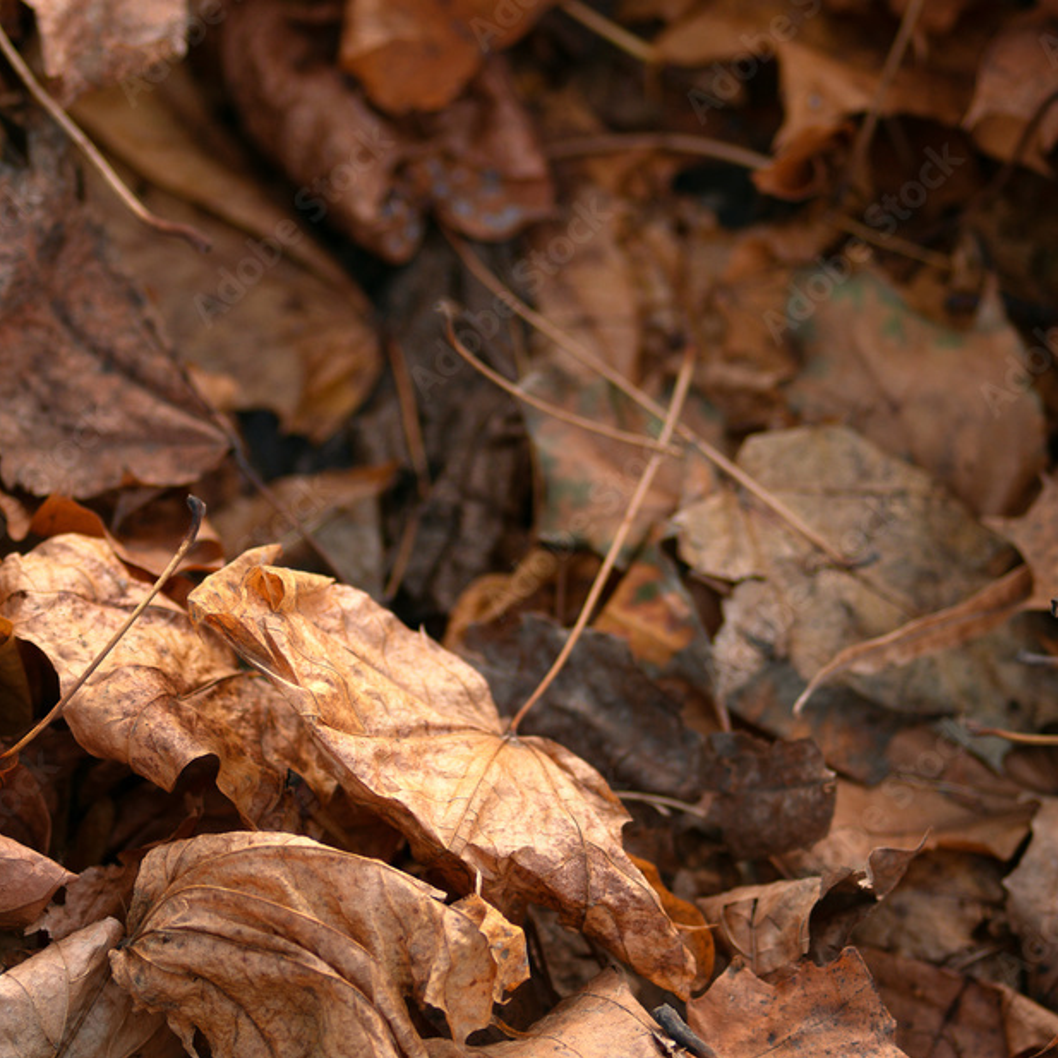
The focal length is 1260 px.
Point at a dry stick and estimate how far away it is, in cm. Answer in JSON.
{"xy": [637, 396], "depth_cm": 24.9}
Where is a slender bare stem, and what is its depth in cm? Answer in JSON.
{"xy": [117, 635], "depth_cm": 16.9}
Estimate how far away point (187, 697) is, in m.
0.174
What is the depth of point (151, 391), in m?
0.224
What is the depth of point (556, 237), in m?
0.272
